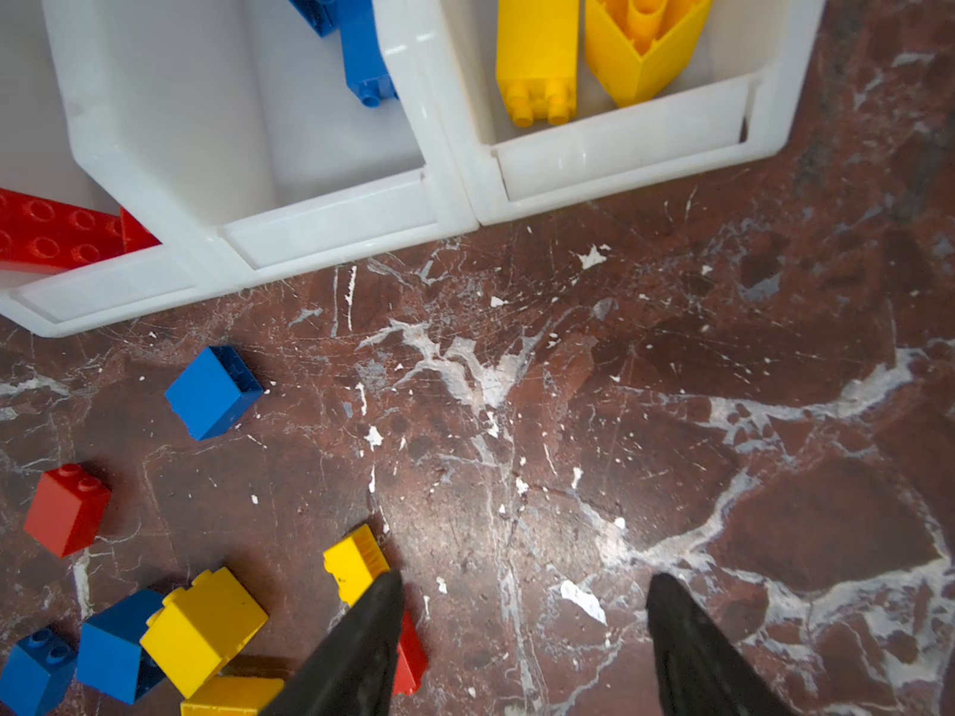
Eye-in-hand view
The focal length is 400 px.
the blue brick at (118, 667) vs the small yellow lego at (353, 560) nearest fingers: the small yellow lego
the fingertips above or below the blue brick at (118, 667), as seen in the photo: above
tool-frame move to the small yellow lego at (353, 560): left: 3.3 in / down: 3.5 in / forward: 3.1 in
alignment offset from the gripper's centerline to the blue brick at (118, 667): left: 8.4 in / down: 5.8 in
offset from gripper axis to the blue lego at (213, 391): left: 6.3 in / down: 0.9 in
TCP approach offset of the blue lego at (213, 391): 4.9 in
